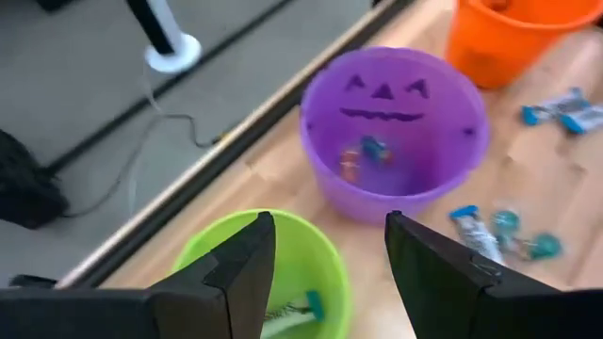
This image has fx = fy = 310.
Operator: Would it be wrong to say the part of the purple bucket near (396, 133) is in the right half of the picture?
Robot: no
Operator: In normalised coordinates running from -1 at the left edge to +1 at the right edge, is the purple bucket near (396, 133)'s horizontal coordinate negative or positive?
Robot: positive
